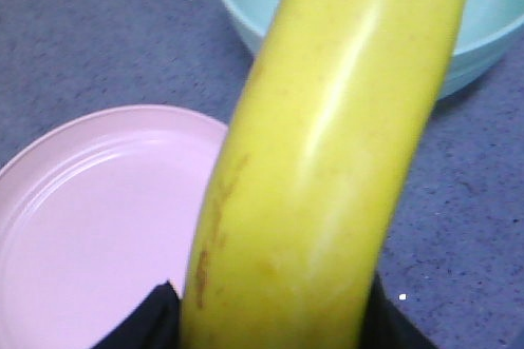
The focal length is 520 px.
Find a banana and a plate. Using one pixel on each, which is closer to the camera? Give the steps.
Banana: at (336, 102), depth ≈ 8.9 cm
Plate: at (85, 221), depth ≈ 33.2 cm
Compare the depths: 8.9 < 33.2
Closer: banana
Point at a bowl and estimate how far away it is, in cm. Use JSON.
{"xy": [501, 8], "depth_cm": 31.8}
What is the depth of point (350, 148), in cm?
9.0
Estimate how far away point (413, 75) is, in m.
0.092
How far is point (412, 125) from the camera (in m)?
0.094
